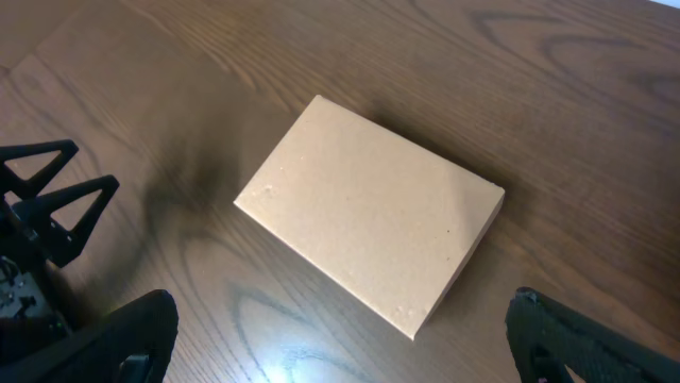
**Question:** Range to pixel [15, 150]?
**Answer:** The scene depth at pixel [15, 150] is 339 mm.

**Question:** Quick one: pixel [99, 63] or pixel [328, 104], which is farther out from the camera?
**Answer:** Of the pair pixel [328, 104] and pixel [99, 63], the one farther out is pixel [99, 63].

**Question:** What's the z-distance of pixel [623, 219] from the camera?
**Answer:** Pixel [623, 219] appears at a camera distance of 328 mm.

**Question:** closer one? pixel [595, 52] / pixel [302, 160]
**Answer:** Of pixel [595, 52] and pixel [302, 160], nearest the camera position is pixel [302, 160].

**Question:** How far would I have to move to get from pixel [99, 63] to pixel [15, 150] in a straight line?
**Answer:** Going straight from pixel [99, 63] to pixel [15, 150] covers 350 mm.

